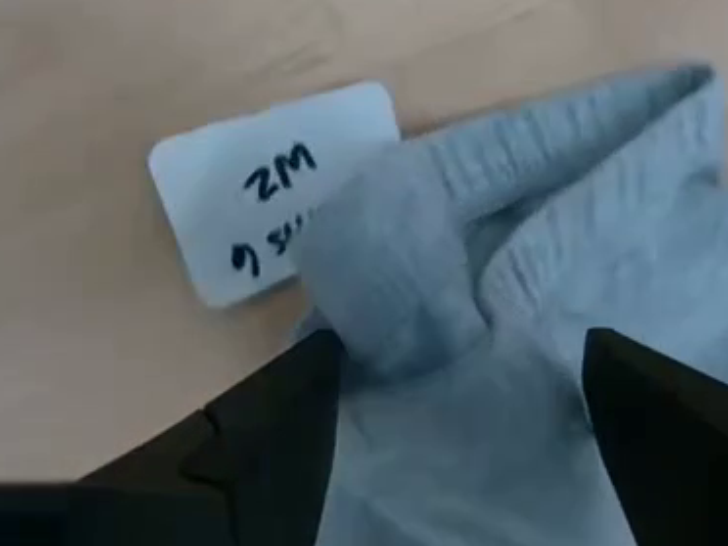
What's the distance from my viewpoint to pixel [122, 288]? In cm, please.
about 13.4 cm
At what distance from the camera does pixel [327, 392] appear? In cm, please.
about 9.3 cm
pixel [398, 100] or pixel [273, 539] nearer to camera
pixel [273, 539]
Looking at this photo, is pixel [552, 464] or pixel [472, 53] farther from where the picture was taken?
pixel [472, 53]
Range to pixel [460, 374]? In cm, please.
about 11.5 cm
